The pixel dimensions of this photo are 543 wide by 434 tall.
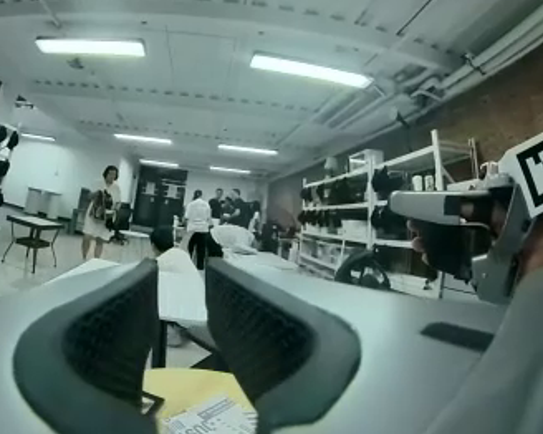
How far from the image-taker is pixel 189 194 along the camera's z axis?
5091mm

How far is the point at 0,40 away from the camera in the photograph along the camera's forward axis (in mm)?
1339

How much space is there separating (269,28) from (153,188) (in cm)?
407.1

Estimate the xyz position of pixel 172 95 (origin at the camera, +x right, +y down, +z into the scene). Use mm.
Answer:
(-1419, -1822, 3282)

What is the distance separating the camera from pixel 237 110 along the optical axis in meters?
3.65

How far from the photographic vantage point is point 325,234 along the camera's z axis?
4236 mm

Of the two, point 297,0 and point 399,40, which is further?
point 399,40

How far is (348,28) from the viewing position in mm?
1918

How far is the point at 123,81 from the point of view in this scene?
9.167ft

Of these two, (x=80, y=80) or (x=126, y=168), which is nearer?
(x=80, y=80)

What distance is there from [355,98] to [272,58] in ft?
5.74

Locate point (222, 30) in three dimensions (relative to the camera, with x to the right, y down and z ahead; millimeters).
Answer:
(-355, -1754, 1951)

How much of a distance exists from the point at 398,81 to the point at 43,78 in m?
5.17

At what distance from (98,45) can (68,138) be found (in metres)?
3.22

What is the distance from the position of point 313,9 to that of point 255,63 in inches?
27.69

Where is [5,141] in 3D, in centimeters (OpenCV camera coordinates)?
(-334.6, -76.1, 193.8)

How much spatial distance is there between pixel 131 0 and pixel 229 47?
1.14 meters

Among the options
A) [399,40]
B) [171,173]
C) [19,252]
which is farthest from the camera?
[171,173]

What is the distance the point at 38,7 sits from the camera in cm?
104.4

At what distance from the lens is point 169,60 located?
2.39 metres

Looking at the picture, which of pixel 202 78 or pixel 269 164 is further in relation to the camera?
pixel 269 164

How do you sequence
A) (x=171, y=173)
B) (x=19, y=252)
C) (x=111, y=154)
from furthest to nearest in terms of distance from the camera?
(x=171, y=173) → (x=111, y=154) → (x=19, y=252)

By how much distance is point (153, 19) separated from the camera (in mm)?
1484
